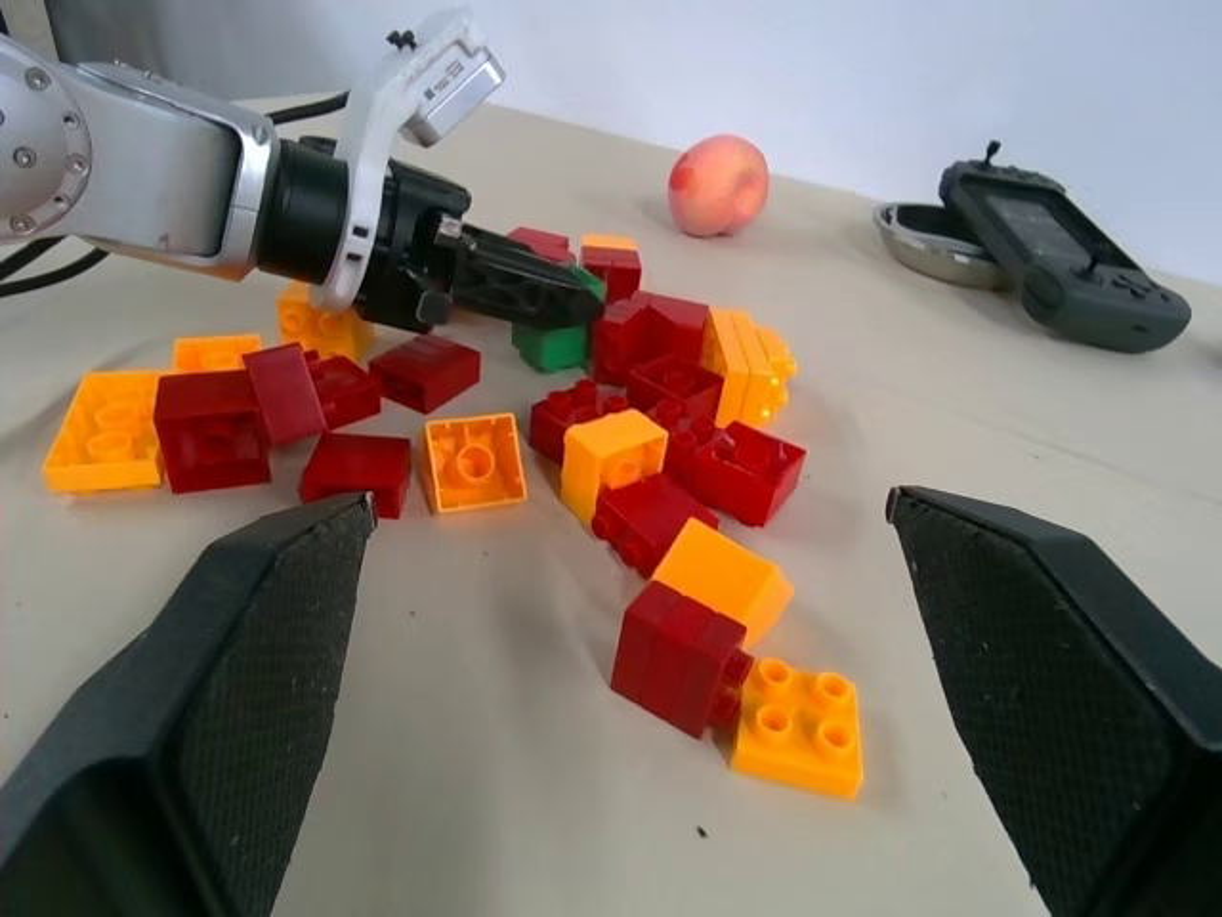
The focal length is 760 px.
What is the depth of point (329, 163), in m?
0.268
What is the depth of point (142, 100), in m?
0.228
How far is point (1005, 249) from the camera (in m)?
0.499
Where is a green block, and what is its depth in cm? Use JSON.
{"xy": [562, 348], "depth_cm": 35.4}
